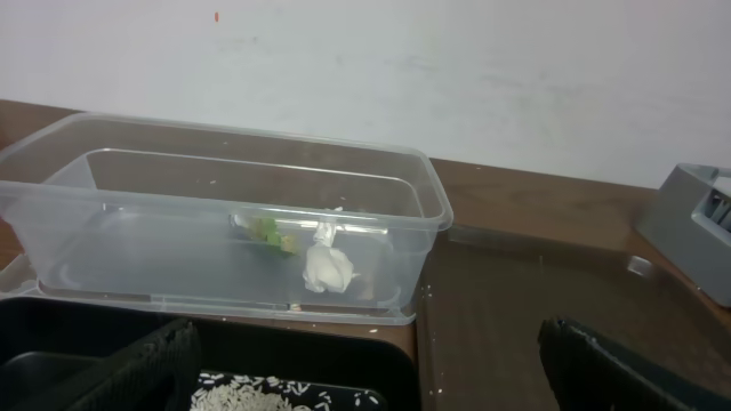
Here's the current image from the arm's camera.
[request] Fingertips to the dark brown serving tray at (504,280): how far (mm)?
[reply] Around 318 millimetres.
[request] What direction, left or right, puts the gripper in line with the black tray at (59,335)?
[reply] Left.
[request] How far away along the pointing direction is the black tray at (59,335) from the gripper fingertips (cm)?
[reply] Around 11 centimetres.
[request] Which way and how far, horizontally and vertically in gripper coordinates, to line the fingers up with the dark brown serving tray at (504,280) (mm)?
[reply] Right 139 millimetres / down 162 millimetres.
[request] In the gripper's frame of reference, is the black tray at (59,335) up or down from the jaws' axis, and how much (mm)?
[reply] Down 110 millimetres.
